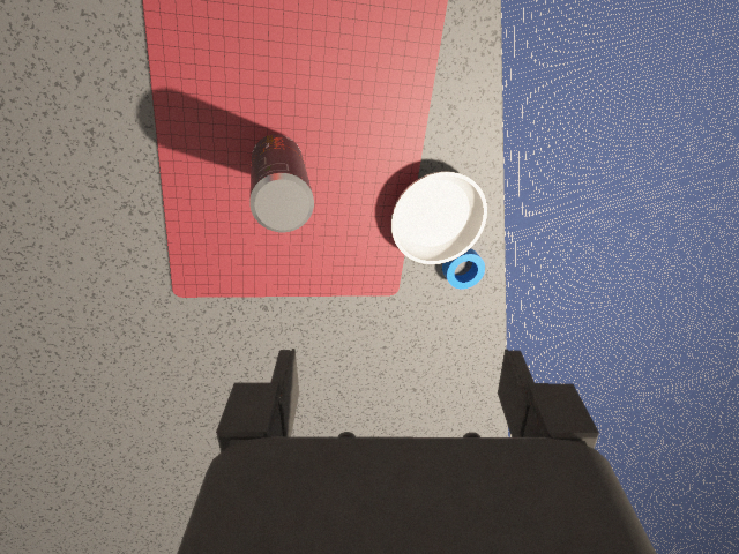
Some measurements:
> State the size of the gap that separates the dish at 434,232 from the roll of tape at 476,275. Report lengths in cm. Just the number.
0.8
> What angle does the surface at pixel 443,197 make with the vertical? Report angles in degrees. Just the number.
90
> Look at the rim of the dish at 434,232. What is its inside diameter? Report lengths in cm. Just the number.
10.8
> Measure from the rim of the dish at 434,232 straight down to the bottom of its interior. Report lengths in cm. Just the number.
1.8
